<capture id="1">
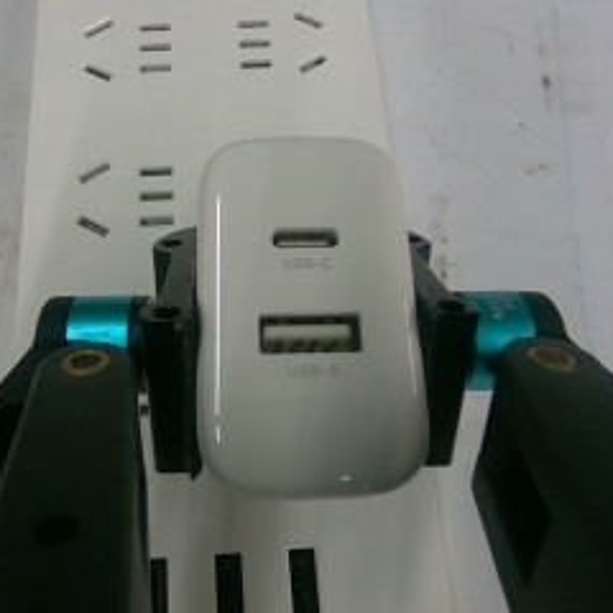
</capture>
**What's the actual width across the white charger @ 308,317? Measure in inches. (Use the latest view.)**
Best guess: 1.3 inches.

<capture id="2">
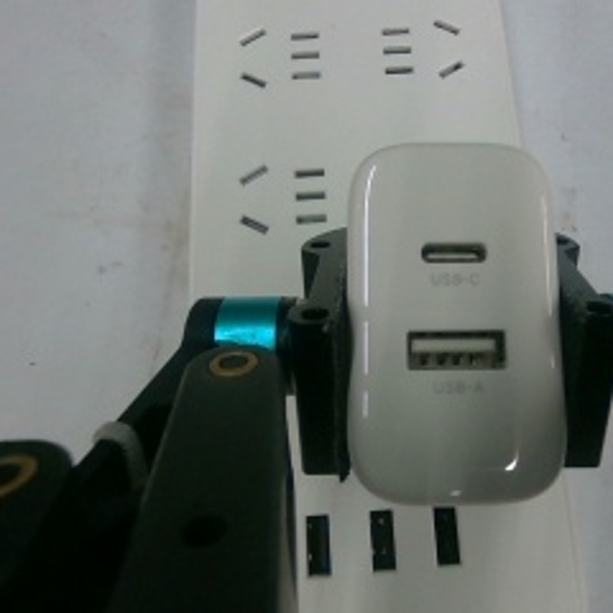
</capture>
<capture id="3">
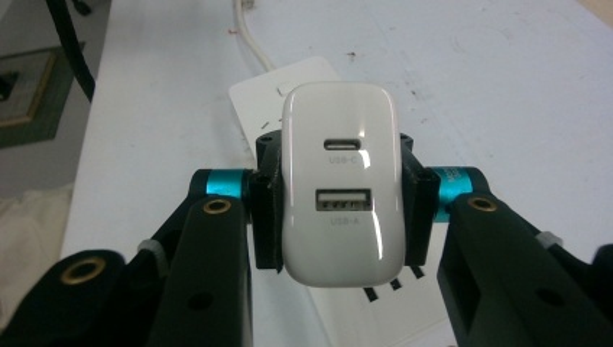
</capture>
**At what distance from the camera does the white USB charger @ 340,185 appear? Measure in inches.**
Its depth is about 3.6 inches.

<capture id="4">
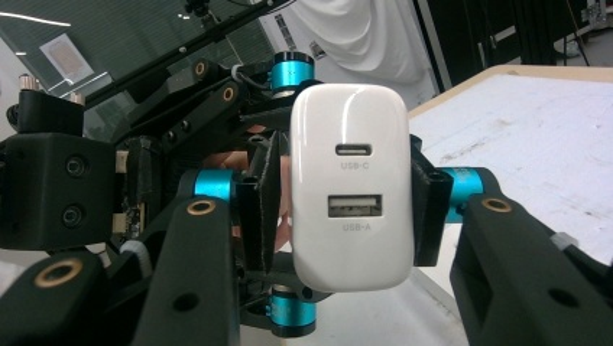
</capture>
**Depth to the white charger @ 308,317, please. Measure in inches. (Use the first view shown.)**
About 3.3 inches.

